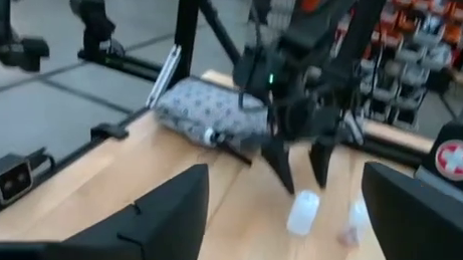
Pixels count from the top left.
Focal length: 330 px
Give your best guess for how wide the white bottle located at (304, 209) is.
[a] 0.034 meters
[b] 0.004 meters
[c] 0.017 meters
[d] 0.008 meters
a
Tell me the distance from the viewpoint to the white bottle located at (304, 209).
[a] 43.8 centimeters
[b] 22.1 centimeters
a
